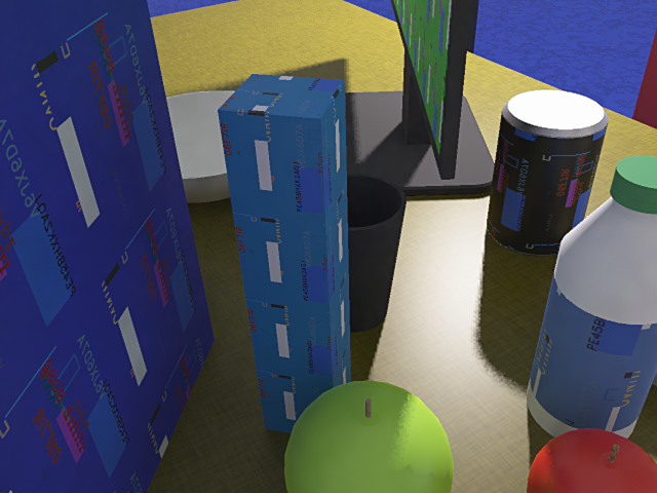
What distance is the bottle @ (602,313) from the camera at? 11.8 inches.
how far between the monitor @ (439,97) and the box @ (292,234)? 5.4 inches.
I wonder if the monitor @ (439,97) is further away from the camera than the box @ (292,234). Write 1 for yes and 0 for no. 1
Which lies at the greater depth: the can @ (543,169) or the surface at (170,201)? The can @ (543,169).
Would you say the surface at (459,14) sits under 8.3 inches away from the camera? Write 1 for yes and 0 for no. 0
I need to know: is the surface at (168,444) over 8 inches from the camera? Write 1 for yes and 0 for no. 1
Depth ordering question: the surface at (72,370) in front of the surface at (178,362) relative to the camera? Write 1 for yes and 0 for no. 1
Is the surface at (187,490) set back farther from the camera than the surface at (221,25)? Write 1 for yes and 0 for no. 0
